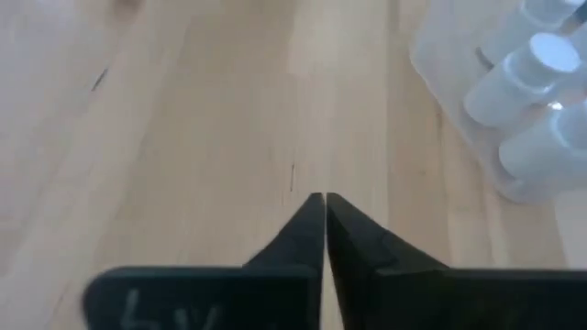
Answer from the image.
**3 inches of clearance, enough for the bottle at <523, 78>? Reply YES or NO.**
YES

